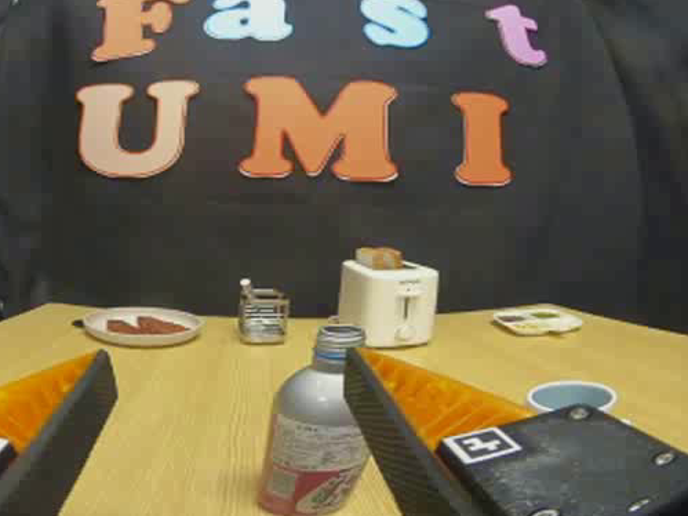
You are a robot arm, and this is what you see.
Find a bottle. Give the pixel, then the depth in inches. Not visible? Then just say "missing".
=> 312,438, 9.5 inches
Tell me the depth offset from point 502,438 to point 284,24.
=> By about 30.1 inches.
Point to the table, then give the depth in inches. Not visible? Then just say "missing".
=> 179,500, 10.7 inches
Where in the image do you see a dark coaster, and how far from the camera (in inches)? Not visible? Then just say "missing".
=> missing
Can you tell how far point 381,324 is from the camera?
=> About 26.9 inches from the camera.
